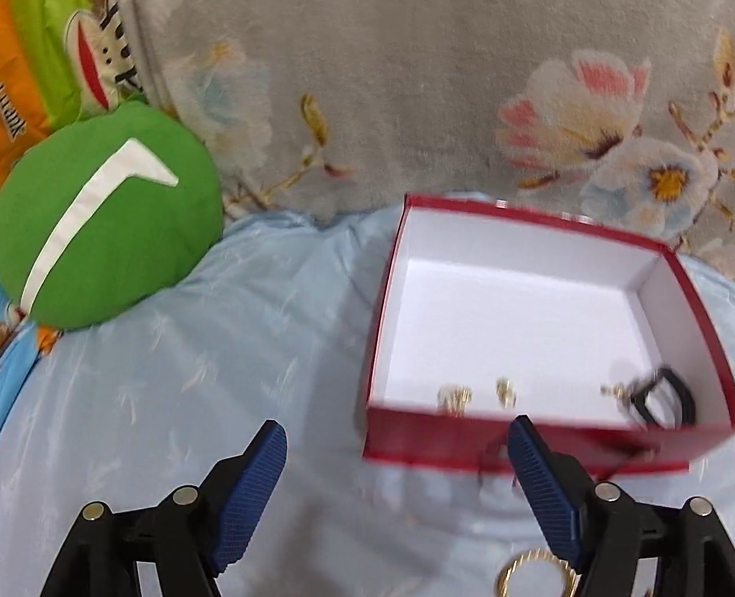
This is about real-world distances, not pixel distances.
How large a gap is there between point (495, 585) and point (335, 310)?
0.953 ft

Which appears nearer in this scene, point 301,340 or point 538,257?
point 301,340

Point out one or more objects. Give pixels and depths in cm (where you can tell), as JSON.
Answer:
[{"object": "green round cushion", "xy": [105, 227], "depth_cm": 34.8}, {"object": "grey floral blanket", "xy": [452, 94], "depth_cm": 34.3}, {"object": "red box", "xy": [702, 320]}, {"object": "black band", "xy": [664, 398]}, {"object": "gold bangle", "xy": [537, 587]}]

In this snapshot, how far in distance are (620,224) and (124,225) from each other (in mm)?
672

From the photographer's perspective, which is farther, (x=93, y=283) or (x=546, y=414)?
(x=93, y=283)

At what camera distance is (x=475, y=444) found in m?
0.21

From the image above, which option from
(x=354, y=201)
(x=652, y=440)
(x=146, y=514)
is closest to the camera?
(x=146, y=514)

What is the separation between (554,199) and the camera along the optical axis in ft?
1.39

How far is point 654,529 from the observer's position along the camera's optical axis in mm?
49

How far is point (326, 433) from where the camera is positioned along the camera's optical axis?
0.28 metres

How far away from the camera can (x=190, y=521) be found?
0.201ft

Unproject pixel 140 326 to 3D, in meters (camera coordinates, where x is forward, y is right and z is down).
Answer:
(0.367, -0.275, 0.028)

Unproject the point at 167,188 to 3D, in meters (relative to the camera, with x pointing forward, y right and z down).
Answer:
(0.405, -0.266, -0.150)

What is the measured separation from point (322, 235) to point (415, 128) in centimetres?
17.5

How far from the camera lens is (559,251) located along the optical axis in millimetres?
364

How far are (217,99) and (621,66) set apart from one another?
0.48 m

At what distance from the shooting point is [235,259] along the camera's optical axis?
441mm

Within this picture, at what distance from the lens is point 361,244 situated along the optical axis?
1.421 ft
